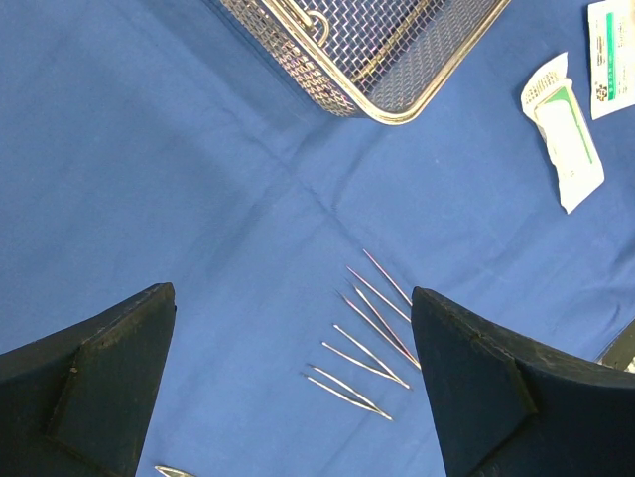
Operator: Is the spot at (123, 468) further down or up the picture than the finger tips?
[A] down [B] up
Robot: [A]
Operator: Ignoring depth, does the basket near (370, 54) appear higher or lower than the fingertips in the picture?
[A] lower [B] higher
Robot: [B]
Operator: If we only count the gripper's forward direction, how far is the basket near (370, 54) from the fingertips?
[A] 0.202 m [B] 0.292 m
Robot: [A]
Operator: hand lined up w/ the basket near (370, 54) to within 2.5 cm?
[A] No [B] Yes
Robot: [A]
